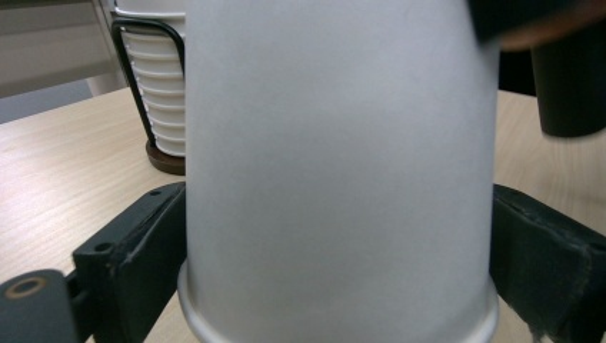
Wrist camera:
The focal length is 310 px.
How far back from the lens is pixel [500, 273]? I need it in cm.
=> Around 8 cm
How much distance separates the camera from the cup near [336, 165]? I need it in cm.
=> Around 5 cm
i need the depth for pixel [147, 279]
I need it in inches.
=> Around 3 in
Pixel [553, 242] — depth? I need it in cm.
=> Around 6 cm
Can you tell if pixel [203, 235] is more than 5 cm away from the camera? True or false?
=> True
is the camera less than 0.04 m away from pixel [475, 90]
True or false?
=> False
